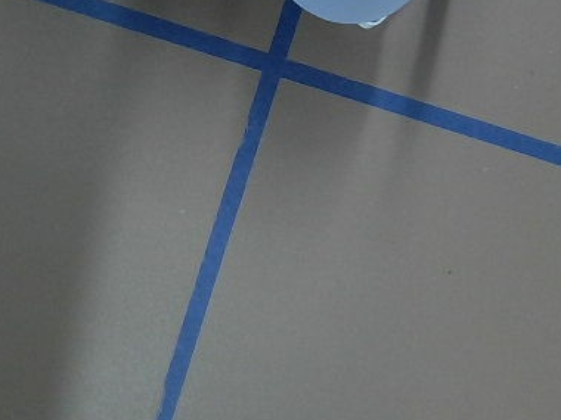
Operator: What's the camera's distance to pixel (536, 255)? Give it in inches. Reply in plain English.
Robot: Seen from the camera, pixel (536, 255) lies at a depth of 15.1 in.
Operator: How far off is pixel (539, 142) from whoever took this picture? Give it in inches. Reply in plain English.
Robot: Pixel (539, 142) has a depth from the camera of 14.8 in.
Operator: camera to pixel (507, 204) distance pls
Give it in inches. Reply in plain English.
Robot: In camera coordinates, pixel (507, 204) has a depth of 14.9 in.
